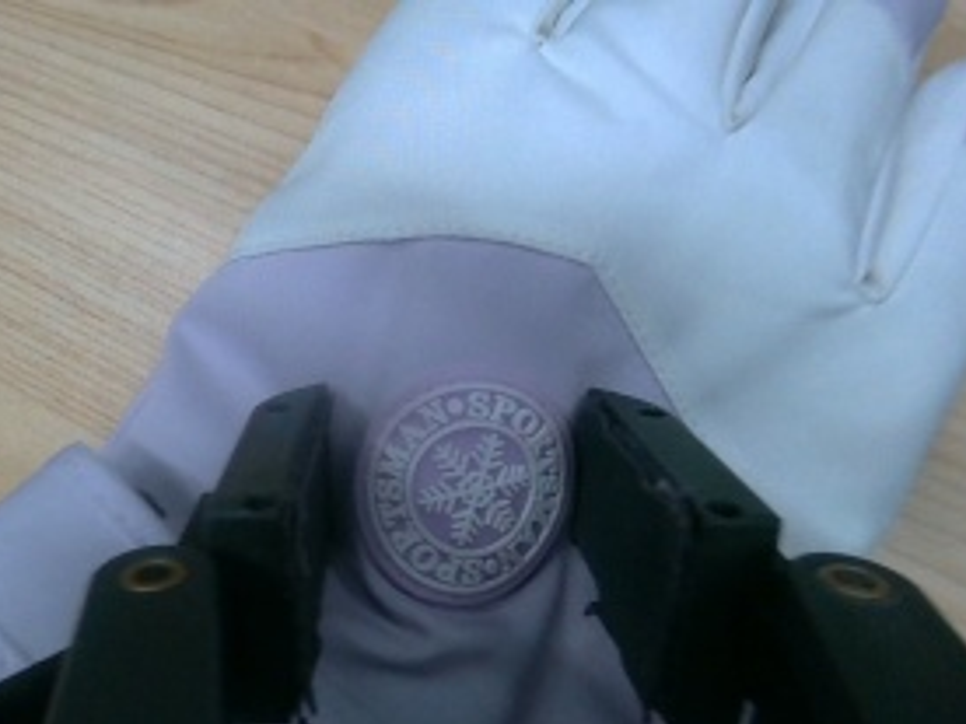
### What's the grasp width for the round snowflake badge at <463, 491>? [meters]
0.025 m

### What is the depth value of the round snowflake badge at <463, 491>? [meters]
0.095 m

